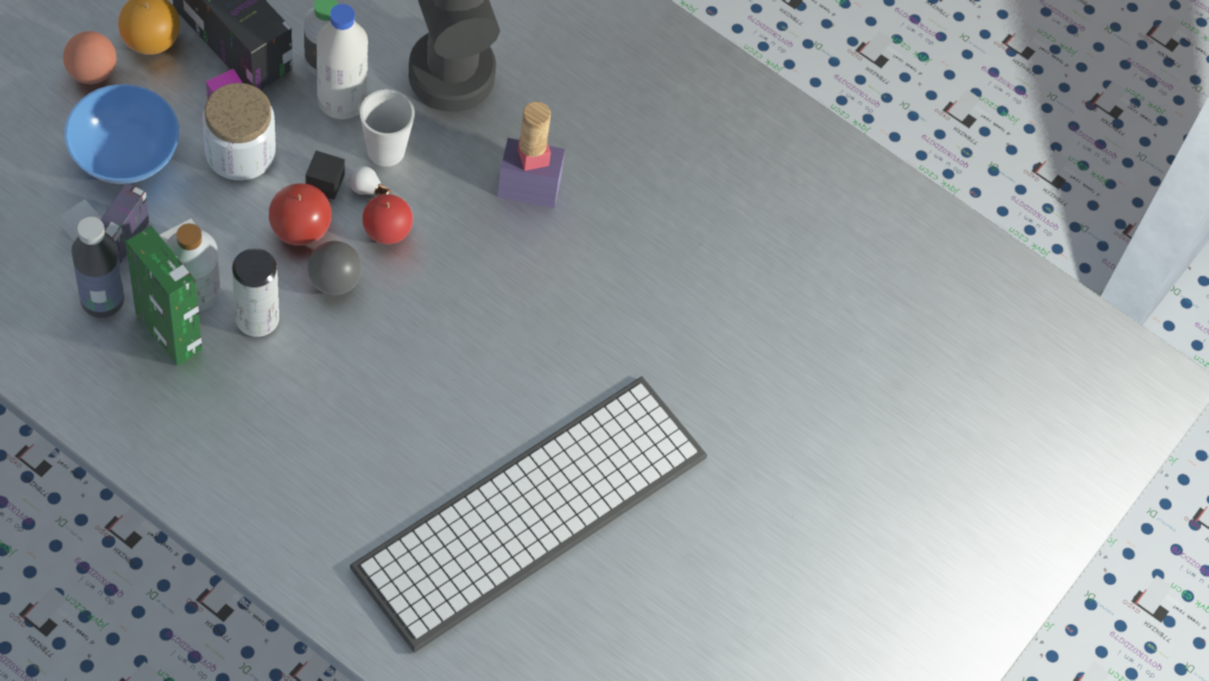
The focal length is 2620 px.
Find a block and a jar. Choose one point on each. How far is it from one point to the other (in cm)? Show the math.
Block: at (530, 181), depth ≈ 327.4 cm
Jar: at (238, 131), depth ≈ 321.4 cm
Difference in the image plane ≈ 36.1 cm
Depth difference = 327.4 - 321.4 = 6.0 cm
Distance = √(difference in the image plane² + depth difference²) = √(36.1² + 6.0²) = 36.6 cm
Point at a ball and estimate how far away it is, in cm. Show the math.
Location: (334, 267)
Opposite edges: (307, 267), (361, 267)
Size in the image = 361 - 307 = 54 px
Physical size ≈ 6.5 cm
Distance = focal length × physical size / size in the image = 2620 × 6.5 / 54 = 315.4 cm
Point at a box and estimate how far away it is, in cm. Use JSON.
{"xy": [126, 217], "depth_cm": 317.5}
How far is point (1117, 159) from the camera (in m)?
4.56
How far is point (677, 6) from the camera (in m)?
3.48
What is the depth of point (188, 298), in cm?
305.2
